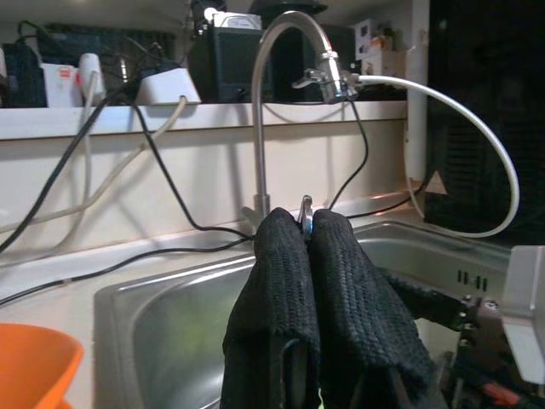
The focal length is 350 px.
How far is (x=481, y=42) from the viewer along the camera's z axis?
1.704 feet

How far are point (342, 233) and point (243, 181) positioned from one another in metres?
0.533

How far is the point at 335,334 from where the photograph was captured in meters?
0.059

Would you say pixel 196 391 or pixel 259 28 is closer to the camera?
pixel 196 391

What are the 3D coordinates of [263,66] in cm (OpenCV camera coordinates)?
(-1.8, -20.2, 50.0)

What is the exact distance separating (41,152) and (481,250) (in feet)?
2.142

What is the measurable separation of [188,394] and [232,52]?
0.569 m

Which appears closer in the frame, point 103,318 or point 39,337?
point 39,337

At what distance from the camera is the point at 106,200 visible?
0.509 metres

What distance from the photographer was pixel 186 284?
47.2 centimetres

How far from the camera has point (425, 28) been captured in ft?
1.991

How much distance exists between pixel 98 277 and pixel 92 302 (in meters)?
0.071

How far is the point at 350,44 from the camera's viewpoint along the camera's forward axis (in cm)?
73.6

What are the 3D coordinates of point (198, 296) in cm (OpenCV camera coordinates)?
(-10.8, 12.7, 47.8)

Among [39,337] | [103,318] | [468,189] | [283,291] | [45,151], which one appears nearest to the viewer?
[283,291]

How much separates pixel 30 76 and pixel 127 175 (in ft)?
0.596

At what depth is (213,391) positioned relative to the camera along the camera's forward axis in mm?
484

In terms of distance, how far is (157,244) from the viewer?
1.801 feet

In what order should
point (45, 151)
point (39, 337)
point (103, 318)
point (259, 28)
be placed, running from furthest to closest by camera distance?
point (259, 28), point (45, 151), point (103, 318), point (39, 337)

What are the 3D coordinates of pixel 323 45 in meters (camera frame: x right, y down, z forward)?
(0.052, -0.177, 0.378)

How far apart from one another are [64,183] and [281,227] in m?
0.490

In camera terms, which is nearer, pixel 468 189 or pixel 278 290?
pixel 278 290

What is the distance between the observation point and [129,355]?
1.059ft
